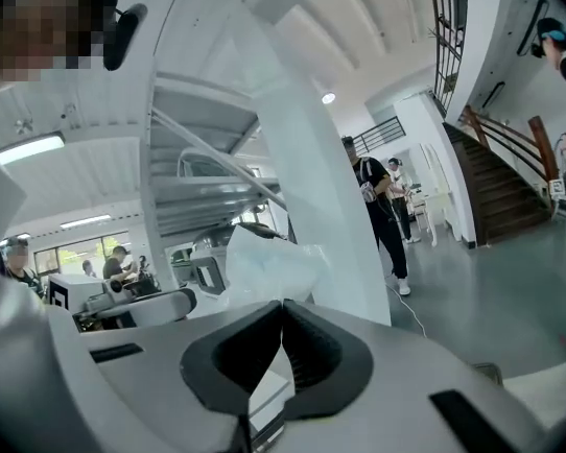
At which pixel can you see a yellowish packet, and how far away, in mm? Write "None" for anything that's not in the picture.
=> None
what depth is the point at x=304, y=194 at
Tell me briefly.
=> 515 mm, roughly.
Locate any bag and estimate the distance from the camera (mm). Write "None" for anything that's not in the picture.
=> x=262, y=260, 133 mm
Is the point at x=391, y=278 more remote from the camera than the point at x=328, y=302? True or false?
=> True.
